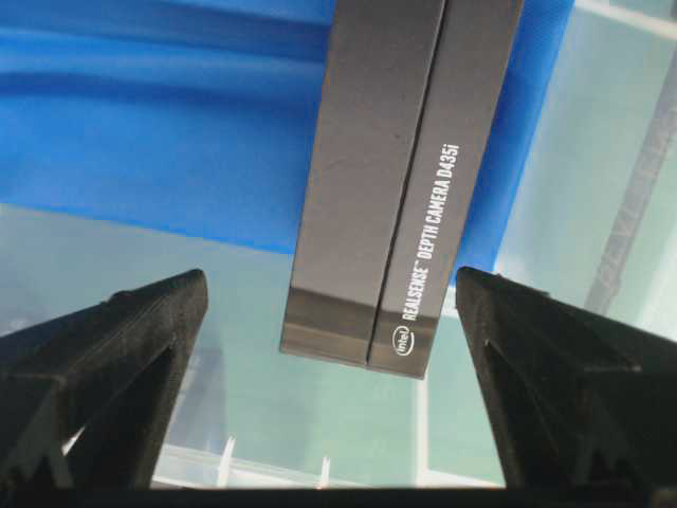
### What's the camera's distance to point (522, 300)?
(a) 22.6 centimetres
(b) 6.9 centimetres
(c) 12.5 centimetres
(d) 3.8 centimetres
(c)

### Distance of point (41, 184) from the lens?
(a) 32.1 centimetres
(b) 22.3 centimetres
(a)

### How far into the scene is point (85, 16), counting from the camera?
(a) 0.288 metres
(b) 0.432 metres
(a)

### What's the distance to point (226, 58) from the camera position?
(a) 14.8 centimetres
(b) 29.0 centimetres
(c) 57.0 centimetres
(b)

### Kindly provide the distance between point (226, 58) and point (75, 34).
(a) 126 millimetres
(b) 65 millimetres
(b)

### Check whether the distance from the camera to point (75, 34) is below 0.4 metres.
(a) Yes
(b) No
(a)

